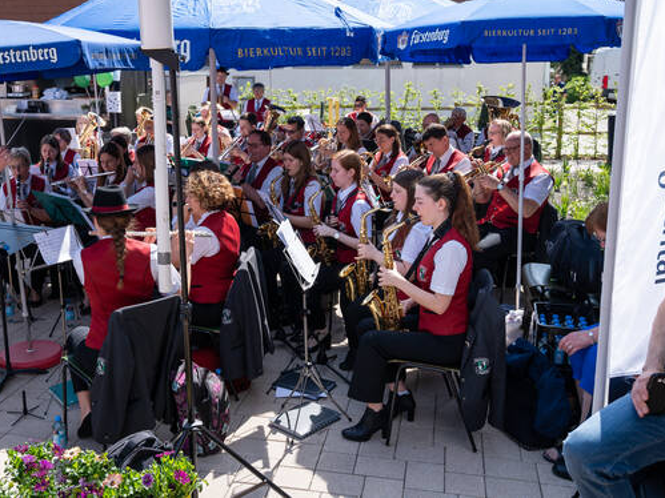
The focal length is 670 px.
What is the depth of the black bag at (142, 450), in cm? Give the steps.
Opposite edges: (115, 464), (159, 437)
Physical span ≈ 24.2 cm
Span in the image = √((159 - 115)² + (464 - 437)²) = 52 px
Distance from the camera = focal length × physical span / span in the image = 670 × 24.2 / 52 = 311.8 cm
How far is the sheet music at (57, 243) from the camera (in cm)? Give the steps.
Opposite edges: (39, 252), (79, 239)
Physical span ≈ 28.4 cm
Span in the image = √((79 - 39)² + (252 - 239)²) = 42 px
Distance from the camera = focal length × physical span / span in the image = 670 × 28.4 / 42 = 453.0 cm
